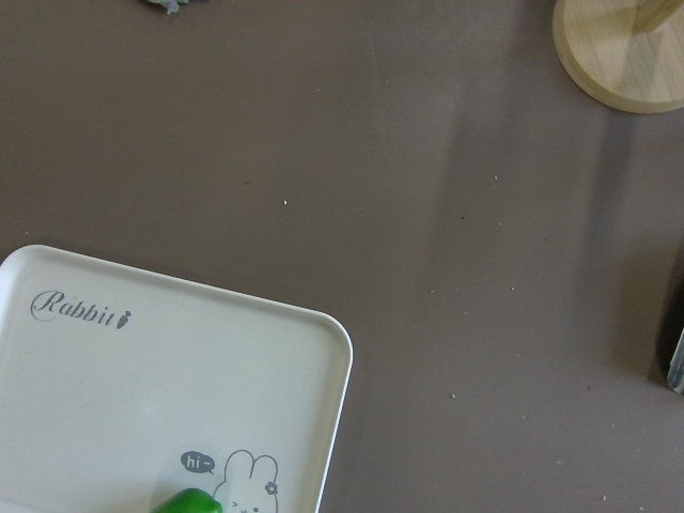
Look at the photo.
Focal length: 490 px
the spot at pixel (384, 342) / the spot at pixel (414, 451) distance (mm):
89
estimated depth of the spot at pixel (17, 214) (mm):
431
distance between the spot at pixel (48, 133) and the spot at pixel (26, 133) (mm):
21
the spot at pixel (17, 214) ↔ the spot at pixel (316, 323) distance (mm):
280
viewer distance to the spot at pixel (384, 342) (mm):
403
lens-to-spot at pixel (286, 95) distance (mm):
430
